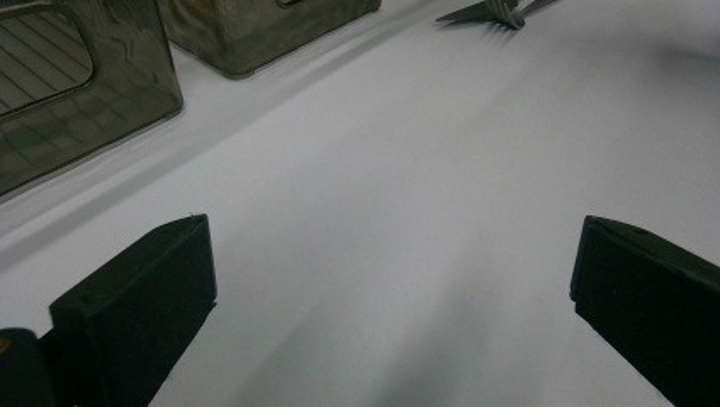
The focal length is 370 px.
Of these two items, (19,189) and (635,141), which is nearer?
(19,189)

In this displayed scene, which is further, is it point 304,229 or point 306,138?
point 306,138

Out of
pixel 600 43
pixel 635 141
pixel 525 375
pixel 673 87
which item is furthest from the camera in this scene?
pixel 600 43

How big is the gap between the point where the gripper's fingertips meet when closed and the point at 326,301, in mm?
41

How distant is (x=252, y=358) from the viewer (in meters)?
0.118

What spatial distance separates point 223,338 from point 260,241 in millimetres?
39

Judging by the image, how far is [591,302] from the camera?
7.4 cm

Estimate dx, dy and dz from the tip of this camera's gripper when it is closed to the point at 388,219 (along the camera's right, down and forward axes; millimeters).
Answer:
(2, -1, 47)

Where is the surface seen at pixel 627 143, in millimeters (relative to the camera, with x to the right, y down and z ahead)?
(160, -36, 219)

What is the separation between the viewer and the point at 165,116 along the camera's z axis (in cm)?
18.3

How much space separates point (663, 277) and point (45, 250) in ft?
0.593

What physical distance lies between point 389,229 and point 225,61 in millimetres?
135

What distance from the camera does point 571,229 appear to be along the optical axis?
0.169 m

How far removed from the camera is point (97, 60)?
0.473 ft

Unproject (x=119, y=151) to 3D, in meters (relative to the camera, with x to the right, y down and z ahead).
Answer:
(-0.111, -0.024, 0.168)

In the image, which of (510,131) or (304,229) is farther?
(510,131)

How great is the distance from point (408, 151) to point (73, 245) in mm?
149

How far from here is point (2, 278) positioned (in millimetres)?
125

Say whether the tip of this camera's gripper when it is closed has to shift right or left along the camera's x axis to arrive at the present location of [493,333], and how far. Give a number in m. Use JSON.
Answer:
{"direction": "right", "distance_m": 0.039}

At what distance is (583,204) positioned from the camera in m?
0.181

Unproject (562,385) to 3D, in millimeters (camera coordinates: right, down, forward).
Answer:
(68, 61, 123)

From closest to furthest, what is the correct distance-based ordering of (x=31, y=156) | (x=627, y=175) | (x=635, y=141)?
1. (x=31, y=156)
2. (x=627, y=175)
3. (x=635, y=141)

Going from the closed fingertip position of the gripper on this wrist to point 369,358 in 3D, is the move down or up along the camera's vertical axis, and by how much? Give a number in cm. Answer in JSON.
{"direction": "down", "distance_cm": 4.4}

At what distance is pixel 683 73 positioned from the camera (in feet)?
0.941

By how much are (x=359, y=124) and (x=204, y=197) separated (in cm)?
8.9

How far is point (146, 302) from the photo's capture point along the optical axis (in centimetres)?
6.6

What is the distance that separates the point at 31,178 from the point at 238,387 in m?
0.124
